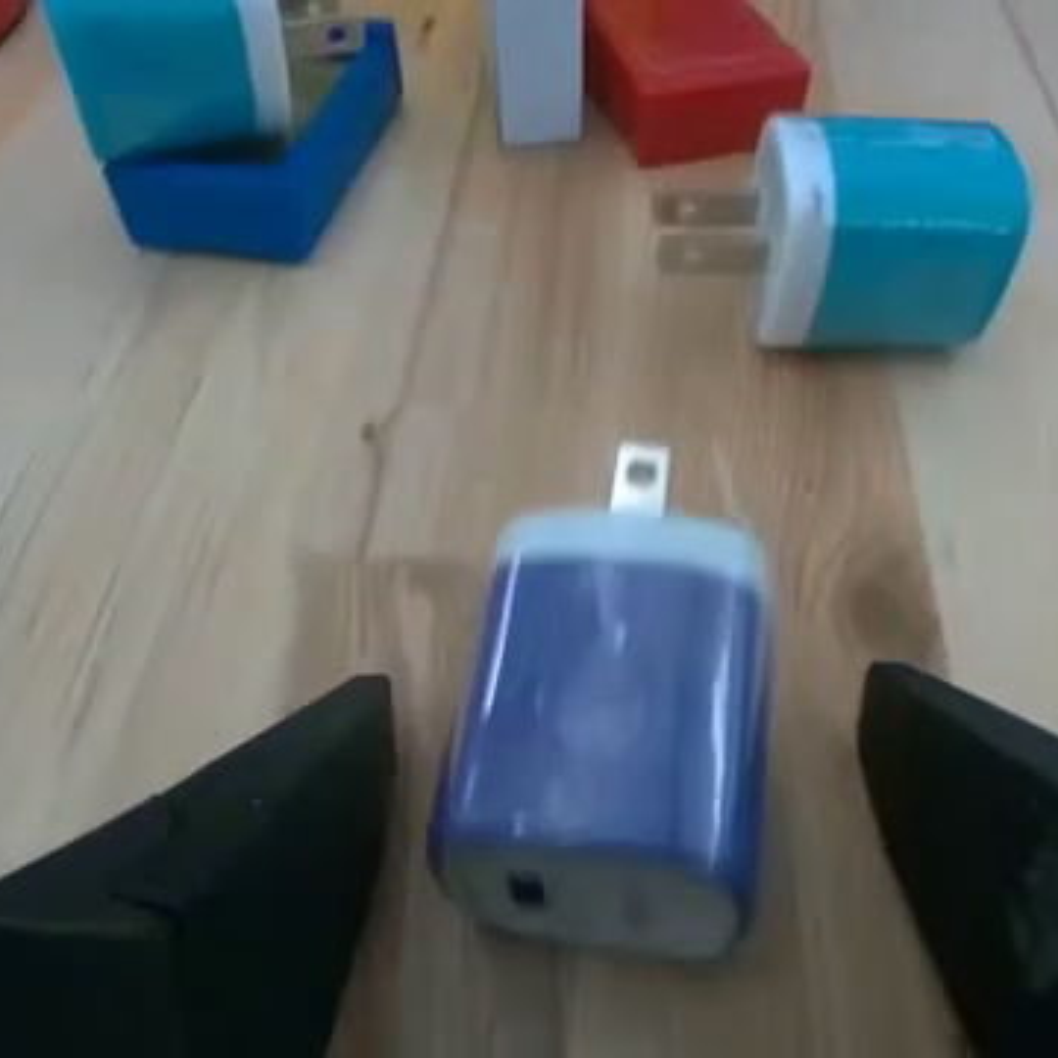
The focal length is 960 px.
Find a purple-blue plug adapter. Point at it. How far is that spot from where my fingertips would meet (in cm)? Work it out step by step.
Where the fingertips would meet: at (638, 704), depth ≈ 11.0 cm
Purple-blue plug adapter: at (603, 721), depth ≈ 8.2 cm
Forward = object depth - fingertip depth = 8.2 - 11.0 = -2.8 cm
Right of the fingertips ≈ -0.5 cm
Down from the fingertips ≈ -0.3 cm
Distance = sqrt(forward^2 + right^2 + down^2) = sqrt((-2.8)^2 + (-0.5)^2 + (-0.3)^2) = 2.9 cm
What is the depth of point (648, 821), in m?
0.077
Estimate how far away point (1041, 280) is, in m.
0.171
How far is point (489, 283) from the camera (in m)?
0.171
